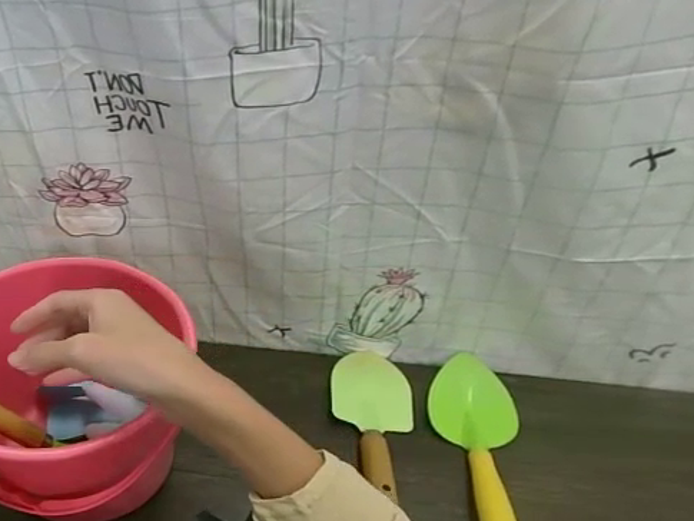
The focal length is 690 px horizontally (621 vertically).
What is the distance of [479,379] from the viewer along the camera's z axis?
675mm

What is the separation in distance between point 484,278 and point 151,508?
1.121ft

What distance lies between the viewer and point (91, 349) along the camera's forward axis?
359mm

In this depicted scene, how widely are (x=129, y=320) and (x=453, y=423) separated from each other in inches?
14.26

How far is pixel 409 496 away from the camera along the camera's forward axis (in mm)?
597

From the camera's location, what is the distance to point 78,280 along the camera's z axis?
0.53 metres

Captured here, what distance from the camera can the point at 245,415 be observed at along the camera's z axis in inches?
14.02

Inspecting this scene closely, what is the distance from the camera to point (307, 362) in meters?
0.69

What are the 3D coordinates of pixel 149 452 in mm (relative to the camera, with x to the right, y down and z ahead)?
(-129, 147, 457)

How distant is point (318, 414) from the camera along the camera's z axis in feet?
2.09

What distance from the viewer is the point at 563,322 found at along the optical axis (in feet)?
2.15

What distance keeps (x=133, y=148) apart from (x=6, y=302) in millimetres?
173

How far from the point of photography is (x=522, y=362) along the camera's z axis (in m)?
0.70

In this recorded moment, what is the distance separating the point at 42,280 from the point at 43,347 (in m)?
0.18

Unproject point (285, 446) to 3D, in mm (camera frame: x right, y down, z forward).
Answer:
(-28, 104, 356)

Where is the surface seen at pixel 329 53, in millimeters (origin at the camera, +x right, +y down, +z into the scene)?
(-13, -149, 487)
